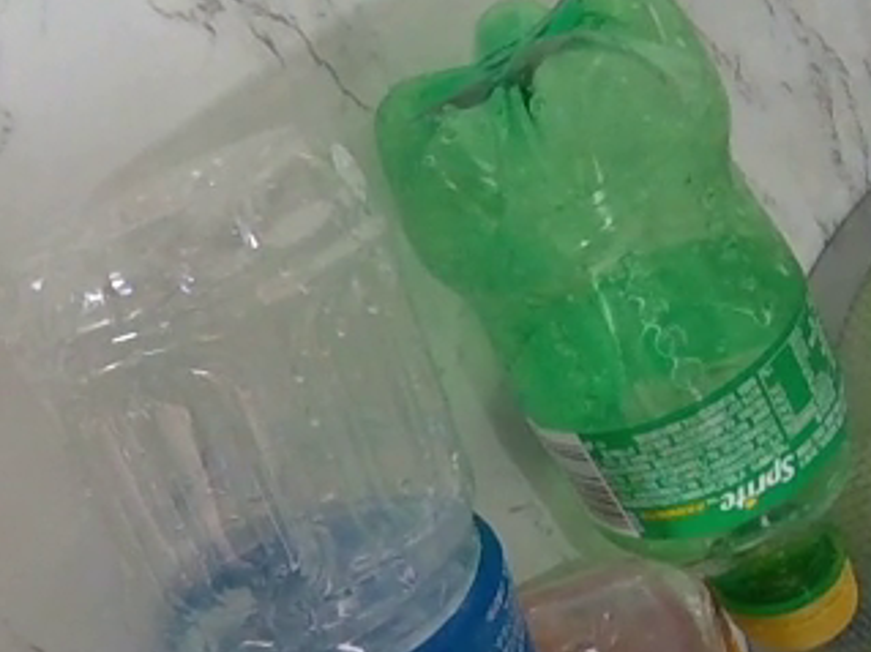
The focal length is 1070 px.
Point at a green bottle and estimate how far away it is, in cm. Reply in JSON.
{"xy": [572, 195], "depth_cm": 18.0}
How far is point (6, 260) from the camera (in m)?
0.183
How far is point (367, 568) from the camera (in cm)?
15.9
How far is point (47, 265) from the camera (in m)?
0.187
